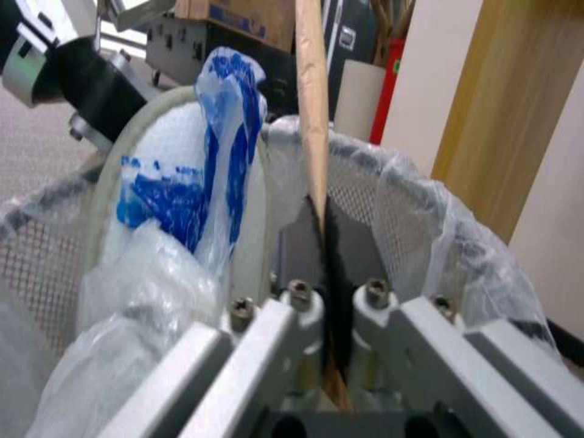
Question: Find a stick. Give the pixel, then the depth in millimetres.
Answer: (x=312, y=110), 146 mm

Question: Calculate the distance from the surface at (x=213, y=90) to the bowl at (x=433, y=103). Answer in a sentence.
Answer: I can't answer that: there isn't a bowl in the photo.

